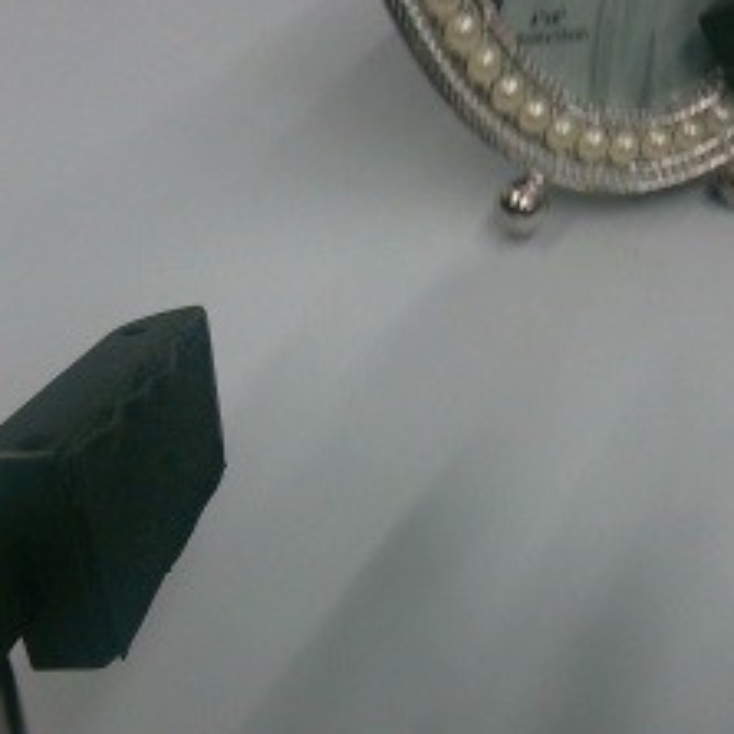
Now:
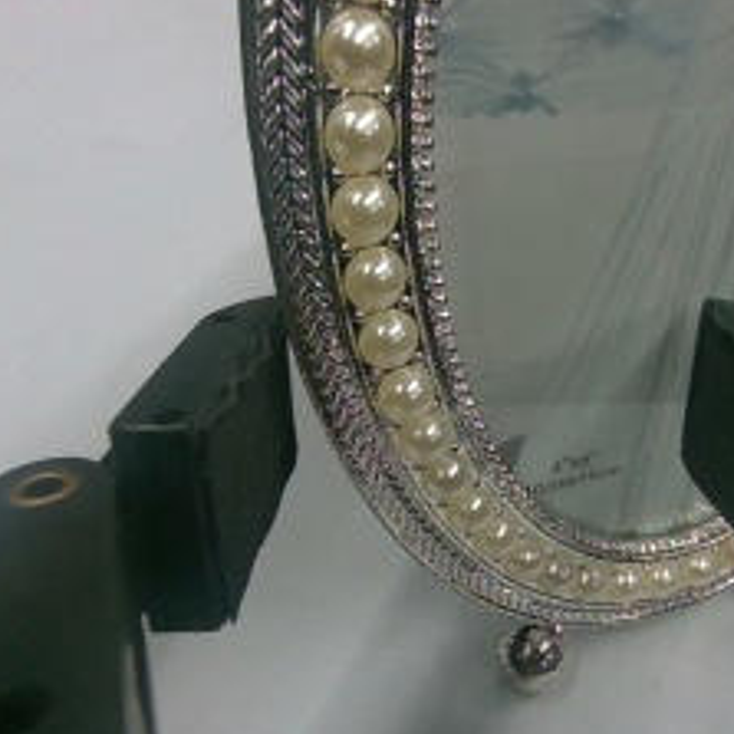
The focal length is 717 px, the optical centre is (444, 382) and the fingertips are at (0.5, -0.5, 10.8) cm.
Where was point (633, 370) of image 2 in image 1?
out of view
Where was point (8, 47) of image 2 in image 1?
out of view
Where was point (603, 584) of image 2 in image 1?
[573, 136]
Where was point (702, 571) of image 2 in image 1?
[659, 145]
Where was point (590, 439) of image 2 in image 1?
out of view
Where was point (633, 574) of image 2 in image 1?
[600, 135]
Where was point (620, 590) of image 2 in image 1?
[586, 145]
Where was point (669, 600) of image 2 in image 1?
[629, 165]
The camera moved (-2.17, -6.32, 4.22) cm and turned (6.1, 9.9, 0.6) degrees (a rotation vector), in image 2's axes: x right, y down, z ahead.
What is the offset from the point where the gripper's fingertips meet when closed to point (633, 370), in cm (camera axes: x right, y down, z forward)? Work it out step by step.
In image 1: out of view, so can't triangulate
Depth ≈ 10.6 cm
Right of the camera = (x − centre x) × depth ÷ focal length = (633 − 444) × 10.6 ÷ 717 = 2.8 cm
Down from the camera = (y − centre y) × depth ÷ focal length = (370 − 382) × 10.6 ÷ 717 = -0.2 cm
From the fingertips = (right, down, depth) − fingertips = (2.8, -0.2, 10.6) − (0.5, -0.5, 10.8) = (2.3, 0.3, -0.2) cm
Is that point where the fingertips would close? maybe
